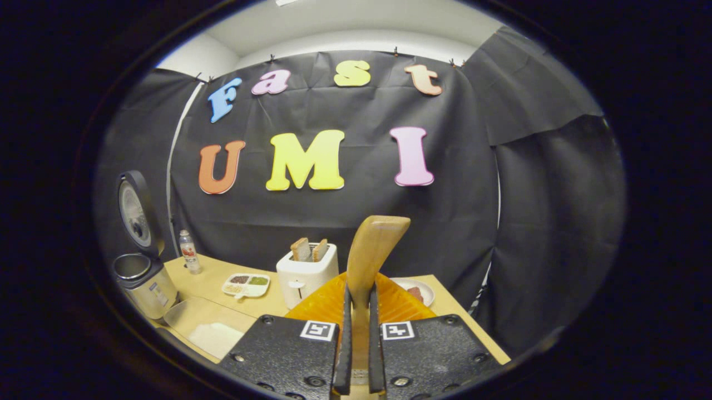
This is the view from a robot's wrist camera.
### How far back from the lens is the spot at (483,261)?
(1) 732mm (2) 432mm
1

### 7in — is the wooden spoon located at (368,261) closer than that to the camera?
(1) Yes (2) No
1

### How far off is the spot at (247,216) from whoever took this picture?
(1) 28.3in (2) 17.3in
1

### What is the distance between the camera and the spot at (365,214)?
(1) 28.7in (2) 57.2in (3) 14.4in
1

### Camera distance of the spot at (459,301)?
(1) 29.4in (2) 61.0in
1

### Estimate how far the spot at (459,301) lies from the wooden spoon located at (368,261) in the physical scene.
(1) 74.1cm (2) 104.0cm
2

